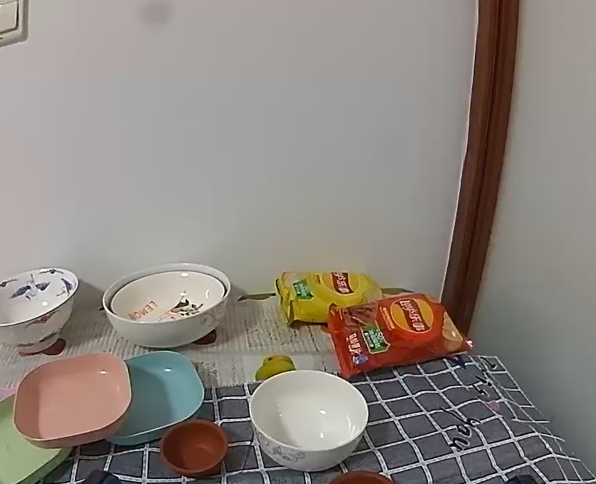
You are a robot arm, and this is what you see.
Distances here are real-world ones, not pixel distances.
The straight-line distance between point <364, 20> and point <384, 380> is 57 centimeters.
The direct distance between point <53, 264> and point <233, 425> works out to 46 centimeters.
The camera depth at point <339, 126> is 72 centimeters.
Between point <384, 380> and point <233, 425>, the one closer to the camera is point <233, 425>.
Point <53, 264> is at a depth of 69 centimeters.
